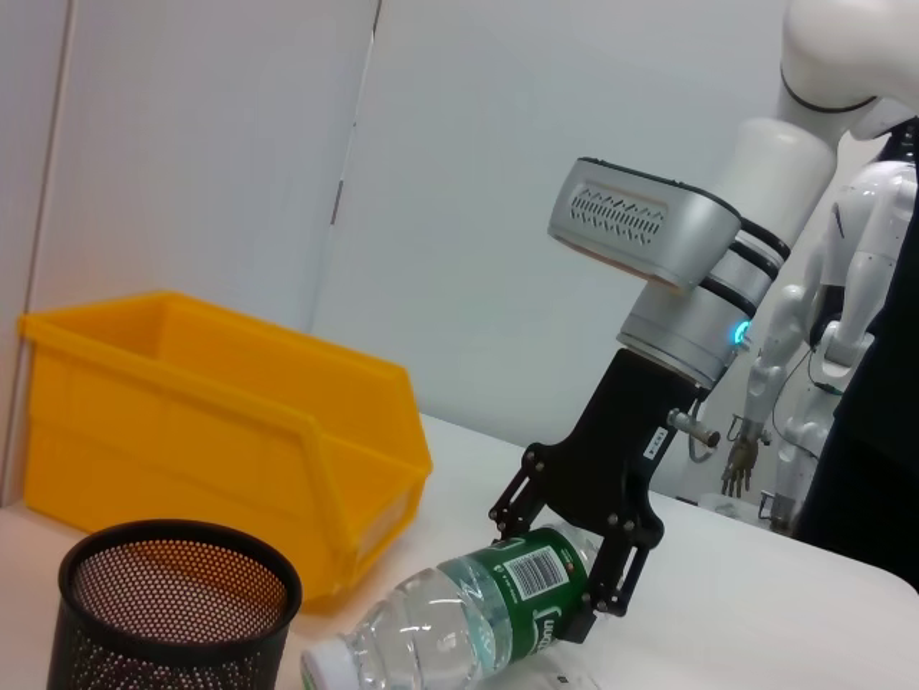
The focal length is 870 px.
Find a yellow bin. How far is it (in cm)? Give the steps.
Location: (177, 406)
Opposite edges: (31, 381), (418, 501)
Size in the image = √((418 − 31)² + (501 − 381)²) = 405 px
True size ≈ 23.6 cm
Distance = focal length × true size / size in the image = 870 × 23.6 / 405 = 50.7 cm
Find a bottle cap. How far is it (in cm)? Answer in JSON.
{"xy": [326, 664], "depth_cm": 35.7}
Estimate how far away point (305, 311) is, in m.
0.858
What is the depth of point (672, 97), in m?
0.777
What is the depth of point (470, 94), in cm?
80.5
